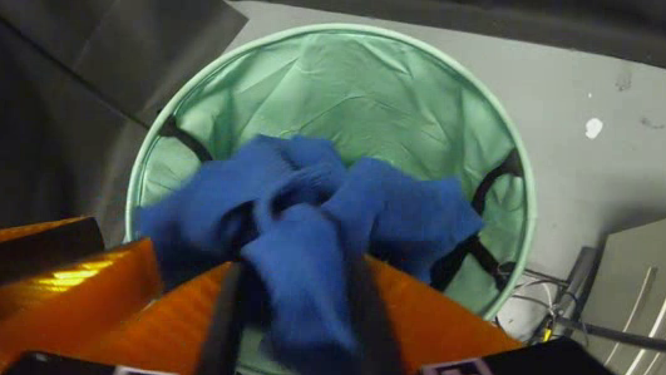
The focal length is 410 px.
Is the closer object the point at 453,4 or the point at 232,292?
the point at 232,292

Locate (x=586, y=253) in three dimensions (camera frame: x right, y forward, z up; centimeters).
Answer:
(59.4, 80.5, -21.4)

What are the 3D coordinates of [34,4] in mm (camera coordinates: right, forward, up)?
(-685, 636, 438)

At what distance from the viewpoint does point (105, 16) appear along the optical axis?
796mm

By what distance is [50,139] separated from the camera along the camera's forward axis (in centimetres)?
84.8

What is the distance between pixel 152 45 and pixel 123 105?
20.4 centimetres

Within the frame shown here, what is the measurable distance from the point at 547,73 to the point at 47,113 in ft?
4.129

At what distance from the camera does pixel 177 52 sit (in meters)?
0.996

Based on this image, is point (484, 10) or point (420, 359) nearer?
point (420, 359)

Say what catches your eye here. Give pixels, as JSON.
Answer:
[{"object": "pale floor", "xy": [645, 103]}]

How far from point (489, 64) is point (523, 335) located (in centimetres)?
75.6

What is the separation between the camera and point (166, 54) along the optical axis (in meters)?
0.974

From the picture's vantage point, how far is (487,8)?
0.813 metres

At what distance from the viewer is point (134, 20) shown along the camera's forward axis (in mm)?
860

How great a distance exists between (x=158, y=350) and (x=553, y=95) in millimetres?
1003

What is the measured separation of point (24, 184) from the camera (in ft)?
2.850

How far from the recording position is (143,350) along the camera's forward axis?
9.6 centimetres
